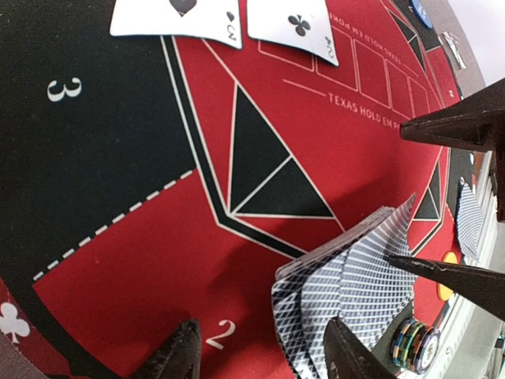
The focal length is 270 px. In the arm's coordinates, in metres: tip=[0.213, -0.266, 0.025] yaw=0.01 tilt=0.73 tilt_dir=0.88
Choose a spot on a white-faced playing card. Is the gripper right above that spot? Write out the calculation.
White-faced playing card: pixel (203, 19)
Spot straight below the gripper: (245, 321)
Gap right in the image: about -0.026 m
Gap up in the image: about 0.131 m
Image right, in the arm's axes = (cos(yaw), sin(yaw)) = (cos(0.01), sin(0.01)) = (1.000, 0.010)
Image up, in the arm's axes = (-sin(yaw), cos(yaw)) = (-0.010, 1.000)
Move = gap right * image right + gap up * image up = -0.026 * (1.000, 0.010) + 0.131 * (-0.010, 1.000) = (-0.027, 0.131) m
New position = tip + move = (0.213, -0.266) + (-0.027, 0.131) = (0.186, -0.135) m
Length of the move = sqrt((-0.027)^2 + 0.131^2) = 0.134 m
Lined up (within 0.02 m)? 0.134 >= 0.02, so no
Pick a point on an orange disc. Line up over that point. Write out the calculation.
Orange disc: pixel (443, 296)
Spot straight below the gripper: (245, 321)
Gap right in the image: about 0.208 m
Gap up in the image: about -0.033 m (measured parallel to the ground, though from here the point appears above the landing spot)
Image right, in the arm's axes = (cos(yaw), sin(yaw)) = (cos(0.01), sin(0.01)) = (1.000, 0.010)
Image up, in the arm's axes = (-sin(yaw), cos(yaw)) = (-0.010, 1.000)
Move = gap right * image right + gap up * image up = 0.208 * (1.000, 0.010) + (-0.033) * (-0.010, 1.000) = (0.208, -0.031) m
New position = tip + move = (0.213, -0.266) + (0.208, -0.031) = (0.421, -0.297) m
Length of the move = sqrt(0.208^2 + (-0.031)^2) = 0.210 m
Lined up to begin with (within 0.02 m)? 0.210 >= 0.02, so no
